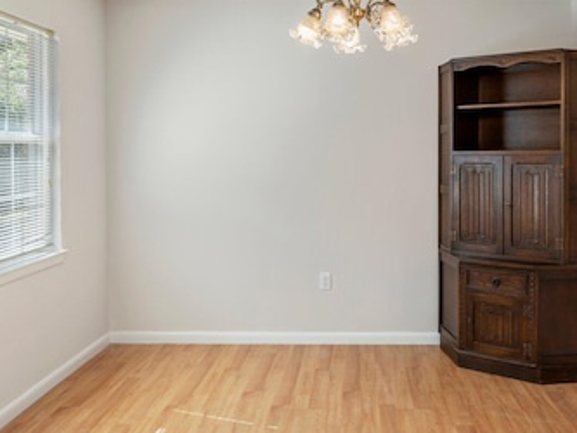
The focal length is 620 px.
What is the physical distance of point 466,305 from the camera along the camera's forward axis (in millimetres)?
4079

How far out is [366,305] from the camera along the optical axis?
15.3 feet

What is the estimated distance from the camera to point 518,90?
4.18 metres

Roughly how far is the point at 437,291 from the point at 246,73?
7.05 ft

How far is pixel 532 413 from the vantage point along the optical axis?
11.1 ft

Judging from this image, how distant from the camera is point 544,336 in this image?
3782 mm

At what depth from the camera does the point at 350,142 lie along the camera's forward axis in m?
4.58

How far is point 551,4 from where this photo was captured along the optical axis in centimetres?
434

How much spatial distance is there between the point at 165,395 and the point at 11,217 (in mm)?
1339

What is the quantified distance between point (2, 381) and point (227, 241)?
176 centimetres

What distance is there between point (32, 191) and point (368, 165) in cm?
224

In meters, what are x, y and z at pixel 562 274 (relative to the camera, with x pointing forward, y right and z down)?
(3.74, 1.69, 0.36)

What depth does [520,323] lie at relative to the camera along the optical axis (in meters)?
3.84

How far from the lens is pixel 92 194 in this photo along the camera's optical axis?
14.9ft

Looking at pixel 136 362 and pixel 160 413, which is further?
pixel 136 362

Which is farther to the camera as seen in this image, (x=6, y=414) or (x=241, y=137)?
(x=241, y=137)

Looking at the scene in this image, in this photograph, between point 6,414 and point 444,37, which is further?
point 444,37

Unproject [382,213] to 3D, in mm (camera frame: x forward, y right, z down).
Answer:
(4601, 702, -22)

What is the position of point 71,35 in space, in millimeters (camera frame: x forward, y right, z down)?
(4151, -1416, -1196)

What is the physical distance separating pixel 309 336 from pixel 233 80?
78.4 inches

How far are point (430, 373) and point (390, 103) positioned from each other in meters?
1.92
